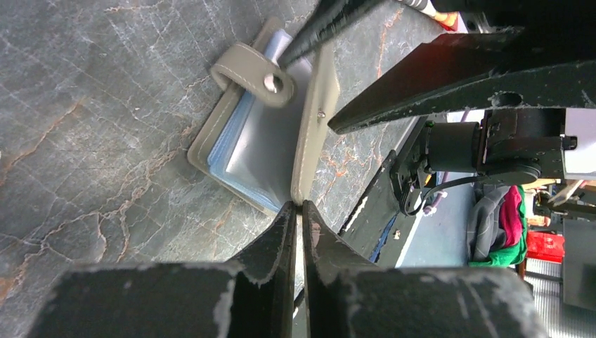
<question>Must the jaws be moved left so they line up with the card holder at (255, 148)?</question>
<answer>yes</answer>
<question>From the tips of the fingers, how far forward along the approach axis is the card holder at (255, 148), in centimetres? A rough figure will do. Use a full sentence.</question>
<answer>Projected onto the approach axis, the distance from the fingertips to the card holder at (255, 148) comes to 4 cm.</answer>
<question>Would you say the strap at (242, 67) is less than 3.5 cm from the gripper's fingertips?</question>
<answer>no</answer>
